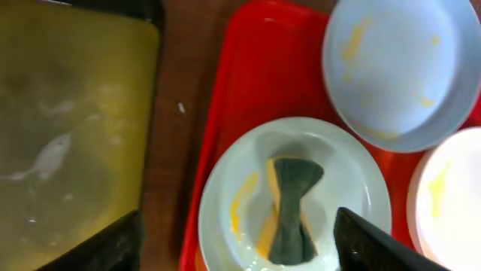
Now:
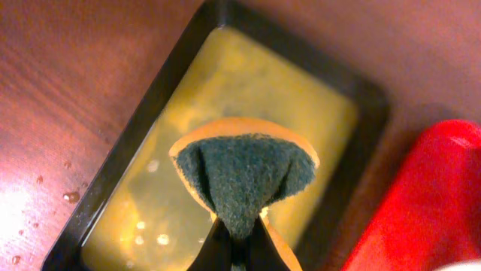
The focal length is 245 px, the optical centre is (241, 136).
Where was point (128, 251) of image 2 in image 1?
out of view
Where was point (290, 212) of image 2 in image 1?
[126, 153]
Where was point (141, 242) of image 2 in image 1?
out of view
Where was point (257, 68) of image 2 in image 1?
[28, 22]
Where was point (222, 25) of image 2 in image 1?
out of view
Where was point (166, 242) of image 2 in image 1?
out of view
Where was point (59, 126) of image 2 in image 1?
out of view
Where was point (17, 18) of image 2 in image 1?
out of view
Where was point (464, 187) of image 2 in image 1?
[297, 63]
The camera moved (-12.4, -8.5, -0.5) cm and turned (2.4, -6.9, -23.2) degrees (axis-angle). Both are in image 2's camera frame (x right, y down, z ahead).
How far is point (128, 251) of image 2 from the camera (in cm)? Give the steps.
In image 1: out of view, so can't triangulate
Depth by eye ≈ 21.6 cm
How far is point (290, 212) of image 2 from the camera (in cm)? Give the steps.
In image 1: (126, 153)
Lens distortion: small
Corrected for the turn = (126, 153) rotated by (-2.4, 6.9, 23.2) degrees = (160, 123)
Shift in x = 160 - 290 = -130 px
Pixels from centre = 160 - 241 = -81 px
Depth = (focal length * move right - pixels from centre * move ahead) / shift = (245 * (-12.4) - (-81) * (-0.5)) / (-130) = (-3038 - 40.5) / (-130) = -3078.5 / (-130) = 23.7 cm
